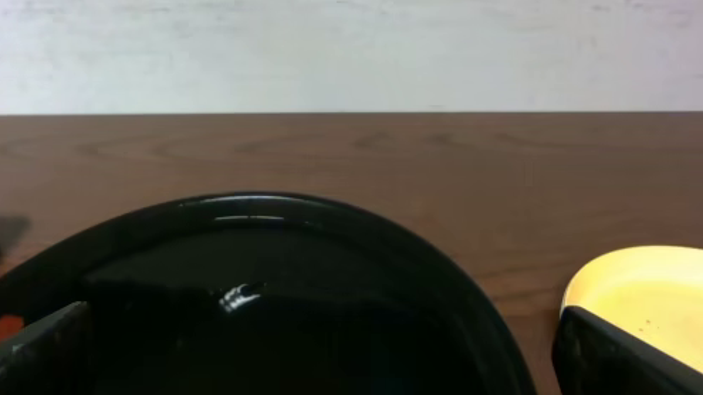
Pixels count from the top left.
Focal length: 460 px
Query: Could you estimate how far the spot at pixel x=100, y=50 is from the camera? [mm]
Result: 555mm
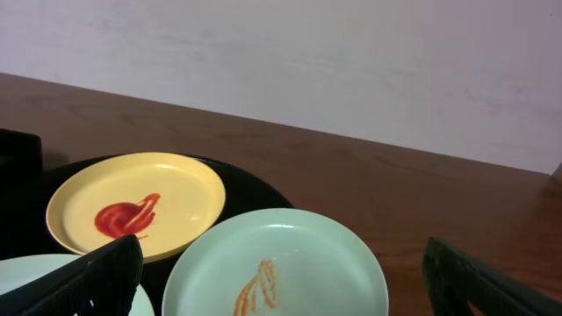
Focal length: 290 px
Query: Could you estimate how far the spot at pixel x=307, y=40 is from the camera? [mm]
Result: 533mm
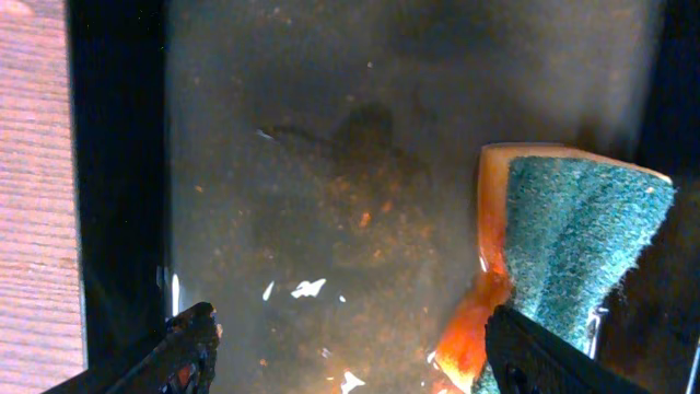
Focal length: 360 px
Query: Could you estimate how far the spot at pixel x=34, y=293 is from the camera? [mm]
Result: 145mm
